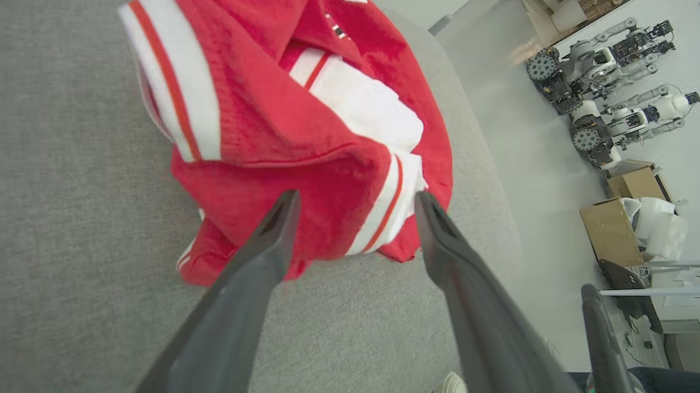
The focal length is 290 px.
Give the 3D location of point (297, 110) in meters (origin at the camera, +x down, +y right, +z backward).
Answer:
(-0.032, -0.019, -0.103)

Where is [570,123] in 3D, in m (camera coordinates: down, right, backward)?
(-0.737, 2.208, -2.797)

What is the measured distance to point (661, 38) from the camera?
2.17 meters

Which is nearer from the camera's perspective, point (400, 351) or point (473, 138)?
point (400, 351)

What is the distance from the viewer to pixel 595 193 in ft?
8.64

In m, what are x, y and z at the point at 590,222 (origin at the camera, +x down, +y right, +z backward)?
(0.188, 1.754, -2.063)

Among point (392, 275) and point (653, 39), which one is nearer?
point (392, 275)

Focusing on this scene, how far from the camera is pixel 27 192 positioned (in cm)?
12.4

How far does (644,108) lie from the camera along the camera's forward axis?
2.54 m

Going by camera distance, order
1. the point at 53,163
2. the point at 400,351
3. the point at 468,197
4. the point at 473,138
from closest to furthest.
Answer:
the point at 53,163, the point at 400,351, the point at 468,197, the point at 473,138

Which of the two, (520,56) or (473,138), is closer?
(473,138)

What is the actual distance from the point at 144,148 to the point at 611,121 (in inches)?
145.91

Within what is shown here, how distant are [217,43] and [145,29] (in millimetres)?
22

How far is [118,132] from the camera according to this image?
154 millimetres

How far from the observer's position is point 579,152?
270.7 centimetres

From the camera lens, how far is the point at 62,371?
120 mm

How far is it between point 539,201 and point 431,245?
2025mm

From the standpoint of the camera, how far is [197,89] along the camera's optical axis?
9.2 cm

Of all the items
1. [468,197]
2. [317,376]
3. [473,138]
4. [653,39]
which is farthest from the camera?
[653,39]

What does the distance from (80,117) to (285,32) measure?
0.408 ft

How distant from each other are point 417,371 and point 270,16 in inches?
12.11

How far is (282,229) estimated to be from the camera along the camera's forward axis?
83 millimetres

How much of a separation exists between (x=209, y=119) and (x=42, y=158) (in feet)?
0.36
